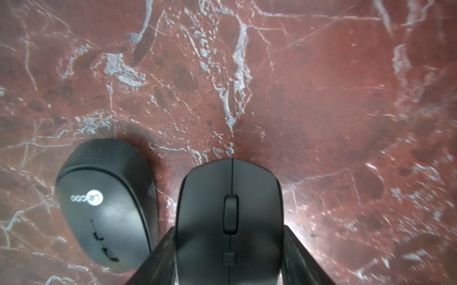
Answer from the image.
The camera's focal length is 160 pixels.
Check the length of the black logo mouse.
3.8 in
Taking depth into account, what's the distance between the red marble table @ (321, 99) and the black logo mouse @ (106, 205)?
6.2 in
